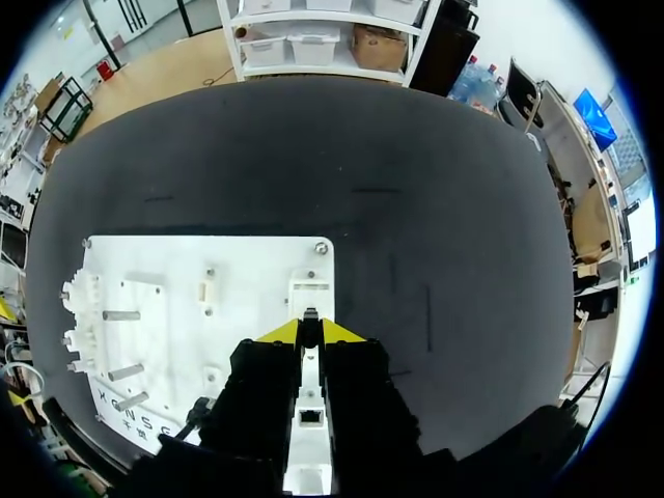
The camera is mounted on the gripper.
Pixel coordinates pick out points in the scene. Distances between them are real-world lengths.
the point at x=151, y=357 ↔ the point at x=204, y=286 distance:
9 cm.
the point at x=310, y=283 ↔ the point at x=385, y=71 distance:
148 cm.
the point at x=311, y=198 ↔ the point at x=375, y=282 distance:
9 cm.
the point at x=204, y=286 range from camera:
14 cm.
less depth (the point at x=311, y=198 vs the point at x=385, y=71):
The point at x=311, y=198.
